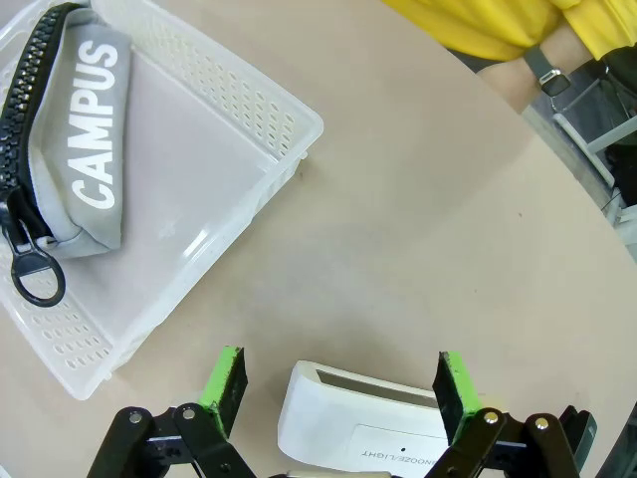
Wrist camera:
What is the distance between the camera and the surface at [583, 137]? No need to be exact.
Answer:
117 centimetres
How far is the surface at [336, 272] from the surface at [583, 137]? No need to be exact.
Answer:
152 centimetres
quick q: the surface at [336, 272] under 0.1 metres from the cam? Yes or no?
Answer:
no
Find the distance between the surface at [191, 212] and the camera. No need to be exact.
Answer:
26 centimetres
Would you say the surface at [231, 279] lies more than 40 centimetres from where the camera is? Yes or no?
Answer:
no
